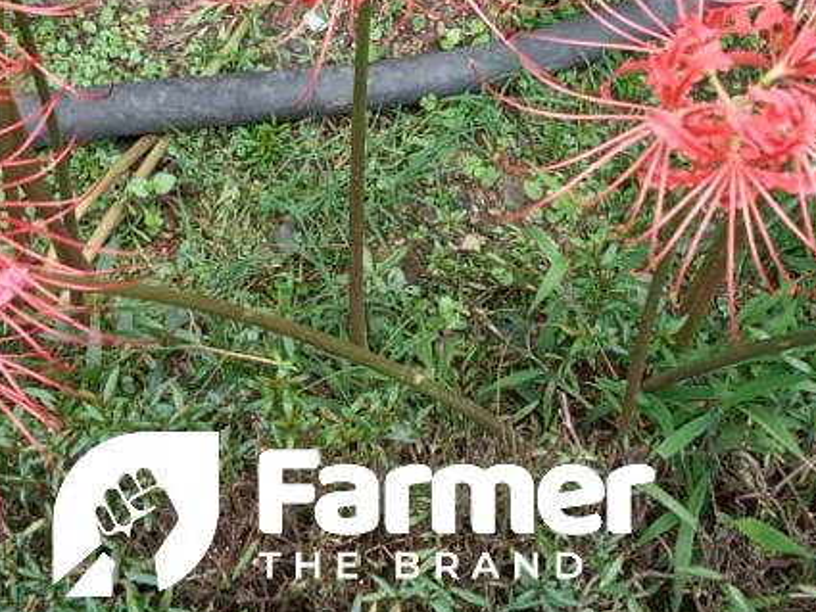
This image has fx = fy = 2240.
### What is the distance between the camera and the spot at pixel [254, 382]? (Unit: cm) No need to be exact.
~118 cm

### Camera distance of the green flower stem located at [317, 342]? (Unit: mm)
~1005 mm

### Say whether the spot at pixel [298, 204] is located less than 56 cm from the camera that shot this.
No

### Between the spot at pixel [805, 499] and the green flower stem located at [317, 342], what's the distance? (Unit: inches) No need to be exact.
~12 in

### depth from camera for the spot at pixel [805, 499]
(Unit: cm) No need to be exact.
~116 cm

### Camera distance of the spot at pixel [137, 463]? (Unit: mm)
~1112 mm

